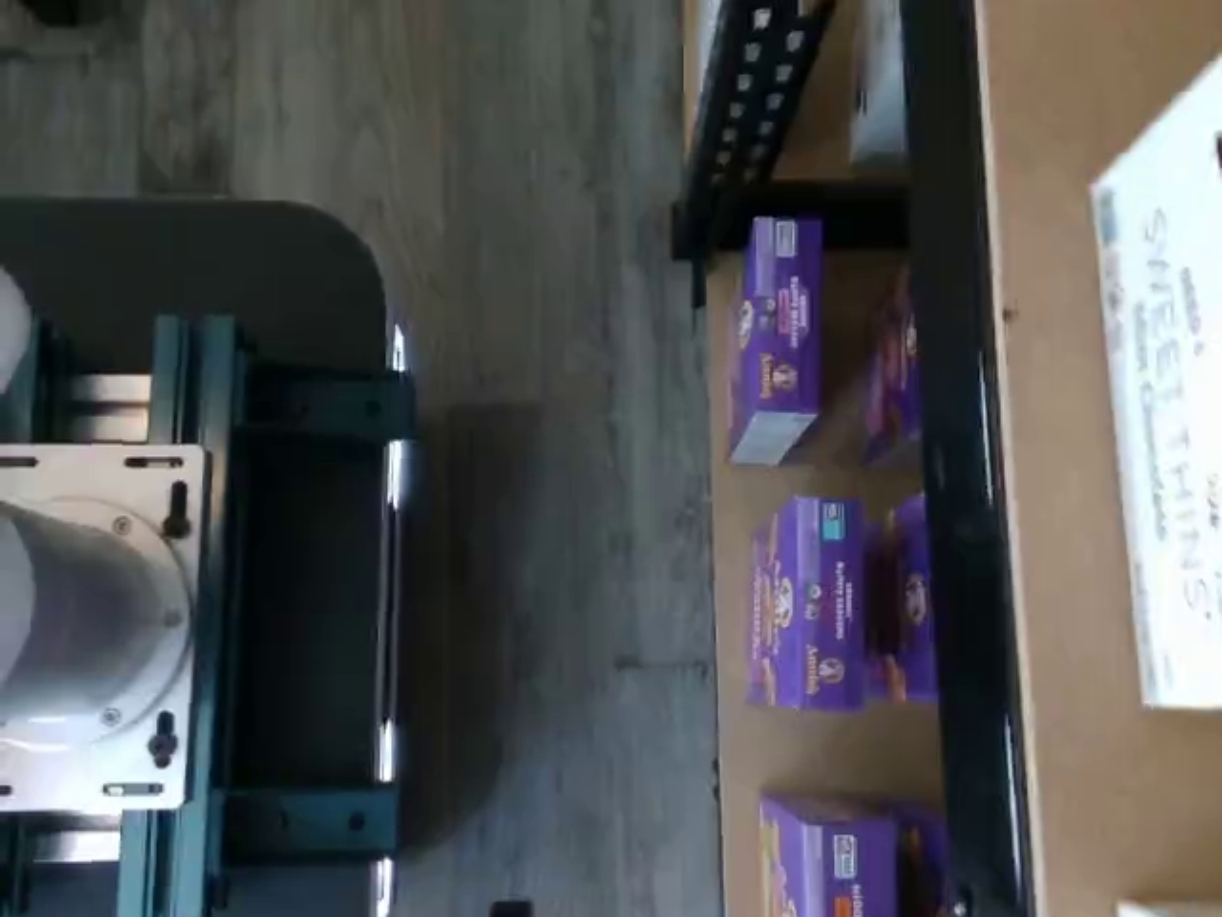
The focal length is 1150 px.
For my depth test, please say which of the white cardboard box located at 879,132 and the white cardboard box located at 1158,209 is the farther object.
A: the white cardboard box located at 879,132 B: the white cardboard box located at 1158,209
A
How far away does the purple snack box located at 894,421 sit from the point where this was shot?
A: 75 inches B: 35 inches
B
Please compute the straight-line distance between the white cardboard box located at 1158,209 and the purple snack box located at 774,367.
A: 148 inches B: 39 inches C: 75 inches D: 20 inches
D
